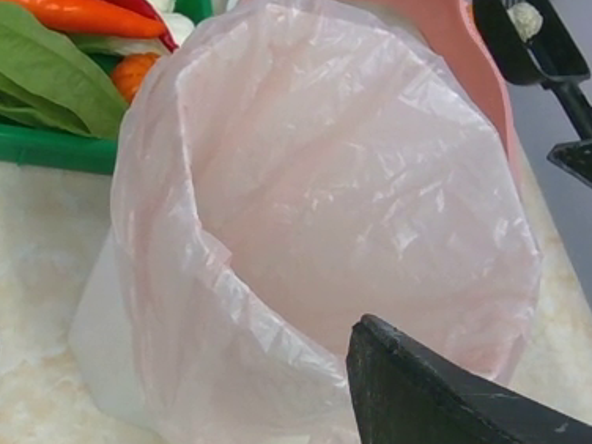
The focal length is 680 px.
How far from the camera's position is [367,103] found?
1.411 ft

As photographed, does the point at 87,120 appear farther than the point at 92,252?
No

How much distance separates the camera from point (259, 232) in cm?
46.8

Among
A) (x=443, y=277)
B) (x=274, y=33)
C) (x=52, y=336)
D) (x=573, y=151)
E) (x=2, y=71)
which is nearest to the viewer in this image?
(x=274, y=33)

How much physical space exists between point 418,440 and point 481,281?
30.6 cm

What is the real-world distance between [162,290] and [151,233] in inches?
1.03

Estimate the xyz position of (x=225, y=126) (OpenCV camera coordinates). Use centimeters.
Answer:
(-4.4, -5.8, 41.5)

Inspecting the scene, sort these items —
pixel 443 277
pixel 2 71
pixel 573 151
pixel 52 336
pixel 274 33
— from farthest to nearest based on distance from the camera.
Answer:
pixel 573 151 → pixel 52 336 → pixel 2 71 → pixel 443 277 → pixel 274 33

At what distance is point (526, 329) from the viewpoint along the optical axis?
1.205ft

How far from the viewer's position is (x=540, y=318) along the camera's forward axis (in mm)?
851

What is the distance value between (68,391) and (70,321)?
5.7 centimetres

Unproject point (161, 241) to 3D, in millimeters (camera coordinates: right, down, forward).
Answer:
(-60, 9, 297)

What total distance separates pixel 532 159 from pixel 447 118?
671mm

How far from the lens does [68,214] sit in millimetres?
570

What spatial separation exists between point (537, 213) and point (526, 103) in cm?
20.5

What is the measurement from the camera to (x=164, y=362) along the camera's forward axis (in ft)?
1.070

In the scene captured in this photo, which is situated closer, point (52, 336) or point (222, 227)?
point (222, 227)

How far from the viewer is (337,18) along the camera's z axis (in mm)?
399

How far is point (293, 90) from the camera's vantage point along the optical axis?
1.366 ft

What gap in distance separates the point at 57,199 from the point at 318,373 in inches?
14.31

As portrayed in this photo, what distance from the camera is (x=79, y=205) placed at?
58.0 cm

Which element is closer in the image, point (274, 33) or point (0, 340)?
point (274, 33)

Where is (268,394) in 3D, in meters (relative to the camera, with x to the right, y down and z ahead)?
(-0.014, 0.079, 0.314)
